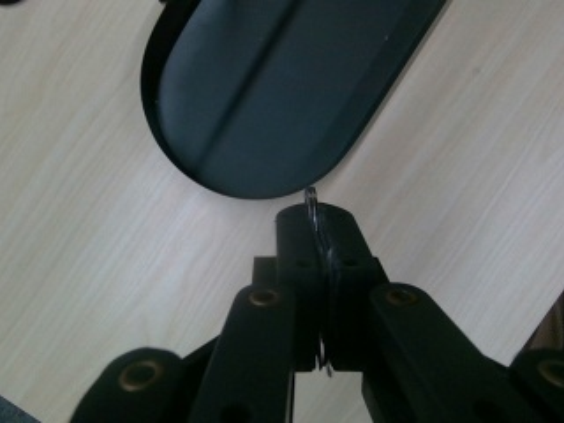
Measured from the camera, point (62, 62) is 276 mm away.
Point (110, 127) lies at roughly 281 mm from the camera.
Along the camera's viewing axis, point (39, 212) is 283 mm out.
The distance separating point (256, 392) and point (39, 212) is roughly 293 mm.
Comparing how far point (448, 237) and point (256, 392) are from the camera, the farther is point (448, 237).
